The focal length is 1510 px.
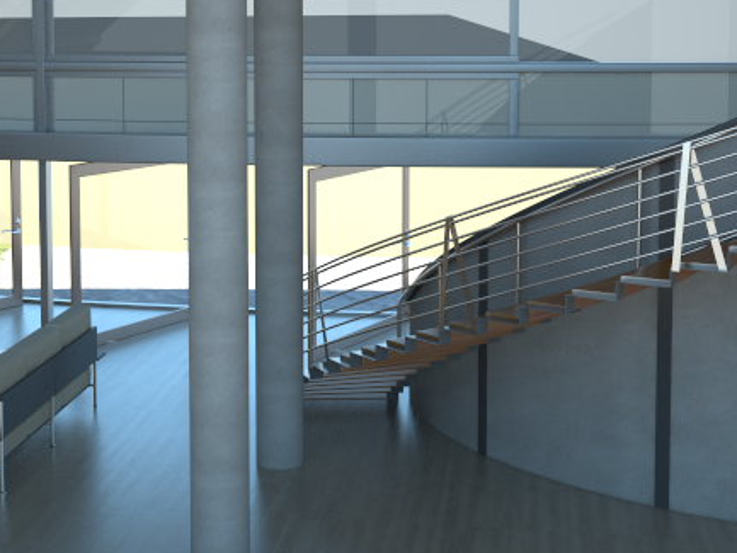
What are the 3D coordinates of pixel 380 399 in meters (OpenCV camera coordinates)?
(0.10, 1.12, 14.10)

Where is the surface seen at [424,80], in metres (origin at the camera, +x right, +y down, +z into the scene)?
(0.58, -2.00, 15.37)

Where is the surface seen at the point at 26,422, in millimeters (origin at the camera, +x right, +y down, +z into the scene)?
(-2713, 1157, 12010)

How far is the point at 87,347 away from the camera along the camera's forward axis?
1336 cm

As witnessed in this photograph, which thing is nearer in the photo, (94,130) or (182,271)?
(94,130)

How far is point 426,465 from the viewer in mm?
12152

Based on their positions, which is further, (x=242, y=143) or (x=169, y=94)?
(x=169, y=94)

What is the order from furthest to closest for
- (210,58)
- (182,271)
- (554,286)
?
(182,271) > (554,286) > (210,58)

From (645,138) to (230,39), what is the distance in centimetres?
702

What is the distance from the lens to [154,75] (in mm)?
15645

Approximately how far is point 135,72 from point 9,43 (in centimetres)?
147

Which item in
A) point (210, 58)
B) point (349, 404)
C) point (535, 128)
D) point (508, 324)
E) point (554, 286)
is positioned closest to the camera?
point (210, 58)

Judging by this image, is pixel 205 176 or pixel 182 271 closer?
pixel 205 176

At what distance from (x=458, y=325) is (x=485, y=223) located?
1446cm

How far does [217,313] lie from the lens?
30.9 ft

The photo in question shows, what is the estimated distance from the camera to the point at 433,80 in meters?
15.4

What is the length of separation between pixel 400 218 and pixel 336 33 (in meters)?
2.59

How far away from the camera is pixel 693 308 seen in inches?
427

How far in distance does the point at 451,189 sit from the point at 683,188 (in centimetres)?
2015

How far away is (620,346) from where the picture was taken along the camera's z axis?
36.8 feet

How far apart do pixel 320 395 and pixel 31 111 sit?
184 inches

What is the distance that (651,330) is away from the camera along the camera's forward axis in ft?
36.2

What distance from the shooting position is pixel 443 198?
28225mm
